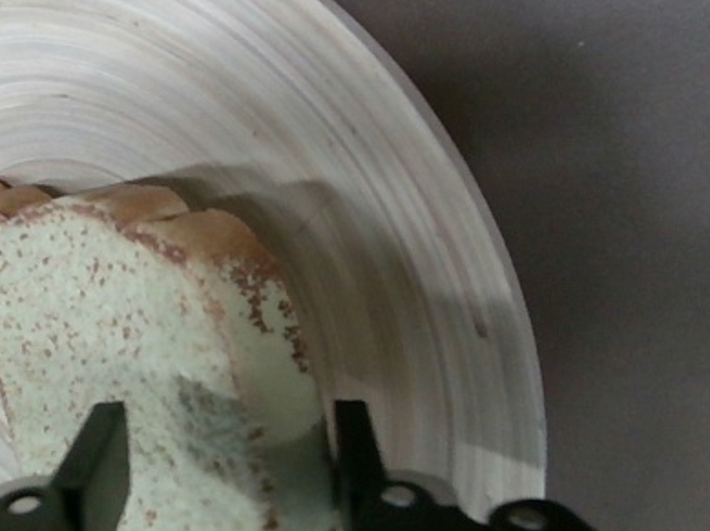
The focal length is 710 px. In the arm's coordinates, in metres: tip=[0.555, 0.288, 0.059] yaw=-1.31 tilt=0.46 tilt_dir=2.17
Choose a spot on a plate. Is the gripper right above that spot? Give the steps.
Plate: at (20, 20)
Going straight down, the gripper lands at: (227, 436)
Error right in the picture ~ -0.082 m
Error up in the picture ~ 0.093 m
Picture right, in the arm's axes = (cos(yaw), sin(yaw)) = (cos(-1.31), sin(-1.31)) = (0.258, -0.966)
Picture up, in the arm's axes = (-sin(yaw), cos(yaw)) = (0.966, 0.258)
Move = error right * picture right + error up * picture up = -0.082 * (0.258, -0.966) + 0.093 * (0.966, 0.258) = (0.069, 0.103) m
Goal = tip + move = (0.555, 0.288) + (0.069, 0.103) = (0.624, 0.391) m
Length of the move = sqrt(0.069**2 + 0.103**2) = 0.124 m
Lined up (within 0.02 m)? 0.124 >= 0.02, so no
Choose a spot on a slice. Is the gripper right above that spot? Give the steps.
Slice: at (114, 294)
Going straight down, the gripper lands at: (227, 436)
Error right in the picture ~ -0.033 m
Error up in the picture ~ 0.029 m
Picture right, in the arm's axes = (cos(yaw), sin(yaw)) = (cos(-1.31), sin(-1.31)) = (0.258, -0.966)
Picture up, in the arm's axes = (-sin(yaw), cos(yaw)) = (0.966, 0.258)
Move = error right * picture right + error up * picture up = -0.033 * (0.258, -0.966) + 0.029 * (0.966, 0.258) = (0.019, 0.039) m
Goal = tip + move = (0.555, 0.288) + (0.019, 0.039) = (0.574, 0.327) m
Length of the move = sqrt(0.019**2 + 0.039**2) = 0.043 m
Lined up (within 0.02 m)? 0.043 >= 0.02, so no
